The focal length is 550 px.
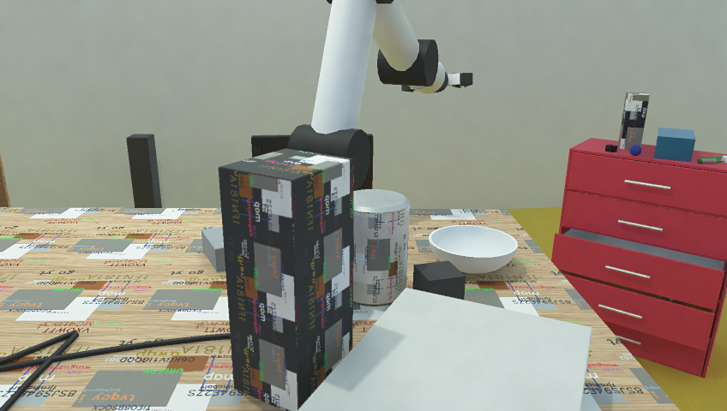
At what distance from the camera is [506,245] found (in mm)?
689

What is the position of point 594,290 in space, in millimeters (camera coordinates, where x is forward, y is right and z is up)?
(2065, 869, -321)

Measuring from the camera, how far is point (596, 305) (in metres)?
2.07

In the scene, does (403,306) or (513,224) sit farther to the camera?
(513,224)

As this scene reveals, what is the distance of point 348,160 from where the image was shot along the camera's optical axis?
0.41m

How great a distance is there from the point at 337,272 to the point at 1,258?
50.8cm

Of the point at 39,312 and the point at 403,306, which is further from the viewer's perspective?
the point at 39,312

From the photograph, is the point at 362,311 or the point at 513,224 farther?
the point at 513,224

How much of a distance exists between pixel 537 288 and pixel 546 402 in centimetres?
28.3

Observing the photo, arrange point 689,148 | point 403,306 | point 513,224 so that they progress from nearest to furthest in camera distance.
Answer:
point 403,306 < point 513,224 < point 689,148

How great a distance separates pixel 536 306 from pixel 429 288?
12.6cm

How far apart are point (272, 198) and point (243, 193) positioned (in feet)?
0.08

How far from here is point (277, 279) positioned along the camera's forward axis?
0.39 m

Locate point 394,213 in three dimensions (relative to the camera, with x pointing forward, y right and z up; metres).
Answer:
(0.550, 0.031, -0.008)

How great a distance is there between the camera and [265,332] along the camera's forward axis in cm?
40.7

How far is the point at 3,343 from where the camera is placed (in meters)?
0.50

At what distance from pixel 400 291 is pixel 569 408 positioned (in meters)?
0.26

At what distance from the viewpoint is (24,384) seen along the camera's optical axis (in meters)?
0.44

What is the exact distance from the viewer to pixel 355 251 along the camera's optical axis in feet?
1.84

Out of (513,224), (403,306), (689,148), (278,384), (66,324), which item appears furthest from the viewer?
(689,148)

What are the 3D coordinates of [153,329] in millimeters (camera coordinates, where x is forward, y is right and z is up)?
(531, -204, -120)

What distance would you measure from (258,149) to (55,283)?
1.27 meters

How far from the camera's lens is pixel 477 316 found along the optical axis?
0.46 m
